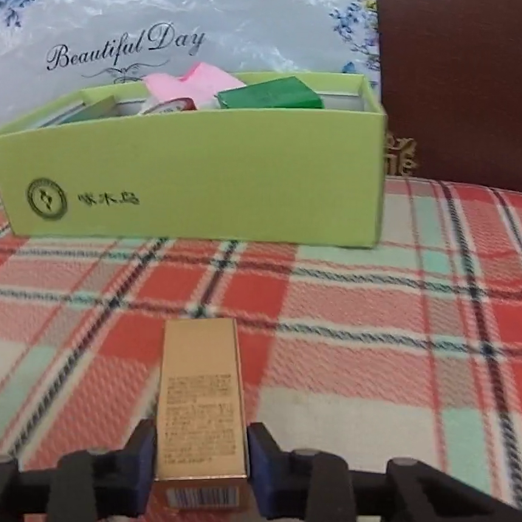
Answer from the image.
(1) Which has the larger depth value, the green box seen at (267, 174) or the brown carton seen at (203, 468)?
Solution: The more distant is the green box.
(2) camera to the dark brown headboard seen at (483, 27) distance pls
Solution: That's 10.6 in.
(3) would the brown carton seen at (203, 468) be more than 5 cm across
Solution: no
